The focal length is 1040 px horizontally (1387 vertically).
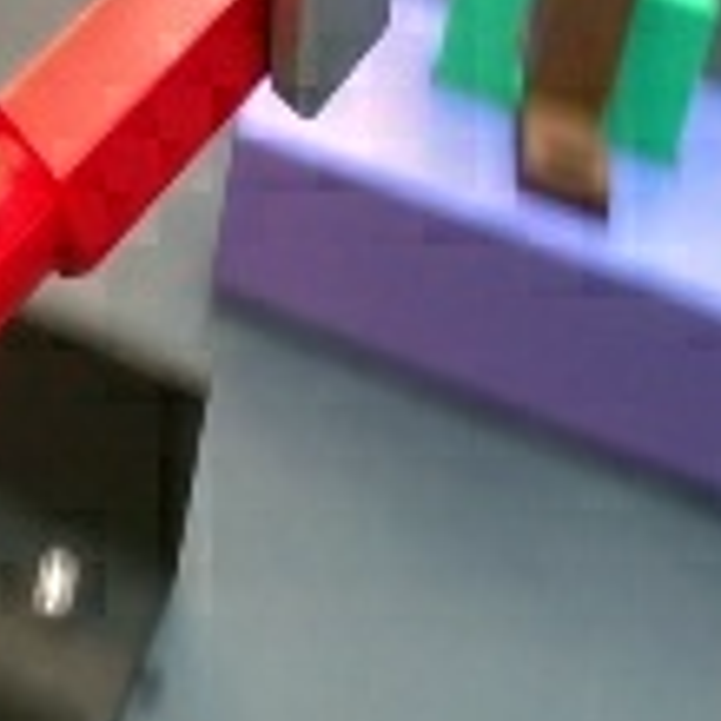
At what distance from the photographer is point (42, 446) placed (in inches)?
10.13

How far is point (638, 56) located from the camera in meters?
0.427

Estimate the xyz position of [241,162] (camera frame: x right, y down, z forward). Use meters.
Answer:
(-0.041, -0.052, 0.357)

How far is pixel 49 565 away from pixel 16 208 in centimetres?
13.7

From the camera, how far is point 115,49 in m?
0.121

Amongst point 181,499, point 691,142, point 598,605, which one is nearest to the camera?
point 181,499

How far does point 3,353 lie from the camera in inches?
9.85

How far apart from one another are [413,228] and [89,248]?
0.242 meters

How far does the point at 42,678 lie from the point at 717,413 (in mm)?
236

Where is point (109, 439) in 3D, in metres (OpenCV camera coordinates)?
(-0.062, 0.015, 0.254)

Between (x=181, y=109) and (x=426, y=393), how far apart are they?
258 mm

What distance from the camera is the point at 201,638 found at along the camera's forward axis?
26.1 centimetres

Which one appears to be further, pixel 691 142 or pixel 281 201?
pixel 691 142

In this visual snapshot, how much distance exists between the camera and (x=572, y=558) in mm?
334

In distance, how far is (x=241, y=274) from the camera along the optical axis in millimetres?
371

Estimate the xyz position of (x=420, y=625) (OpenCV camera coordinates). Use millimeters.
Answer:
(15, 52, 291)

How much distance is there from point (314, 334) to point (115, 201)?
26.0 cm

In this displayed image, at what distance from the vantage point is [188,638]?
26.0 centimetres

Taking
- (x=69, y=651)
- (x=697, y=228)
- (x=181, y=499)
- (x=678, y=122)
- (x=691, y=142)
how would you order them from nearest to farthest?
1. (x=69, y=651)
2. (x=181, y=499)
3. (x=697, y=228)
4. (x=678, y=122)
5. (x=691, y=142)

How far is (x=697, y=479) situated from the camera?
37.5 centimetres

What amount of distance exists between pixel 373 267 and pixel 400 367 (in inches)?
1.21

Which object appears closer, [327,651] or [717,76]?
[327,651]

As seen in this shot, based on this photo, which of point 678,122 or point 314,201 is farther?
point 678,122
